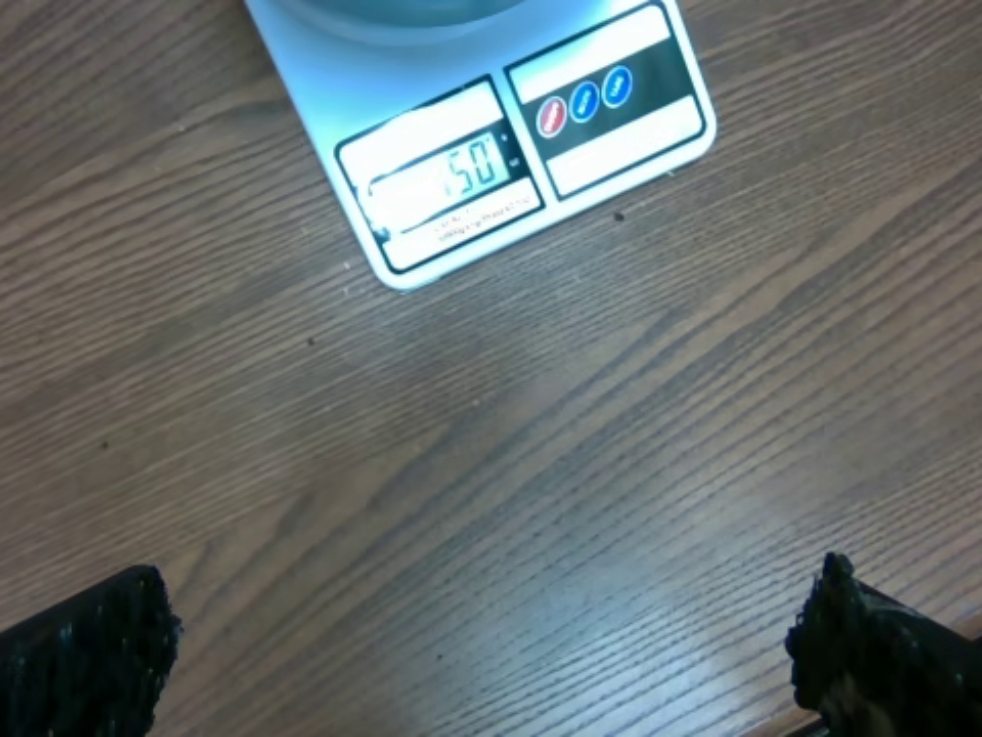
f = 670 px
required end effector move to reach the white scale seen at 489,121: 0.1 inches left; 1.8 inches up; 8.2 inches forward
